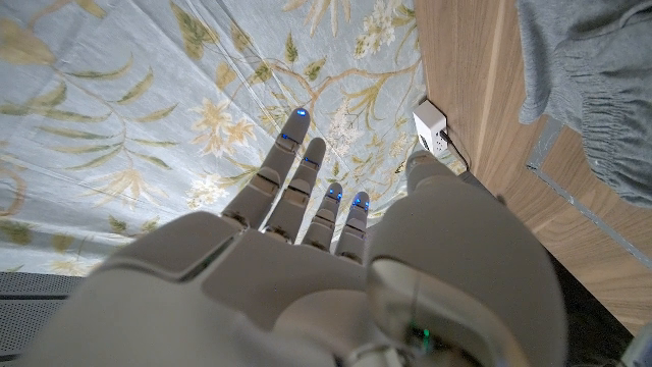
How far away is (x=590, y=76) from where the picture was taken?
0.192 meters

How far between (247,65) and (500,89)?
36.9 centimetres

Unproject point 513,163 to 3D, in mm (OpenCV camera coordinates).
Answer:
(326, -46, 402)

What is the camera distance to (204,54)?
0.305 m

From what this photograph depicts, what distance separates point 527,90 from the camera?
0.241m

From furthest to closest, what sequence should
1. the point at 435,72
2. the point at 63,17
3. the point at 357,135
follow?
the point at 357,135, the point at 435,72, the point at 63,17

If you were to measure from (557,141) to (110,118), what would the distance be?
23.30 inches

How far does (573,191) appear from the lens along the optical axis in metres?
0.316

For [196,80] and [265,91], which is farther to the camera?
[265,91]

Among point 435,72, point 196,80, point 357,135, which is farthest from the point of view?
point 357,135

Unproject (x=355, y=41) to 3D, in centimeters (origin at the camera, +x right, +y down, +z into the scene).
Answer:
(4.2, -23.4, 38.3)

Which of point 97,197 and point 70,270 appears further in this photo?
point 70,270

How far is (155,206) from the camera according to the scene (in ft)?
1.444

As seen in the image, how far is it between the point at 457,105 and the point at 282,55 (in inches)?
13.61

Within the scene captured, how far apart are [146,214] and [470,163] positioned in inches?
28.61

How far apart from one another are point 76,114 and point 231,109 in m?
0.186

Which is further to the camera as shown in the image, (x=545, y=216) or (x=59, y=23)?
(x=545, y=216)

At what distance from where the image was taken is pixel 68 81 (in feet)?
0.880

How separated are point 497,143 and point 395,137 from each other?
250 mm

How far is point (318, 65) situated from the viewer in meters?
0.383

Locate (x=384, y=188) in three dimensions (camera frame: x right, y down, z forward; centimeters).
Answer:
(19.0, -1.1, 79.1)

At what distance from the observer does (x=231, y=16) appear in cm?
29.1

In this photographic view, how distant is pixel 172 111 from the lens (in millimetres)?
338
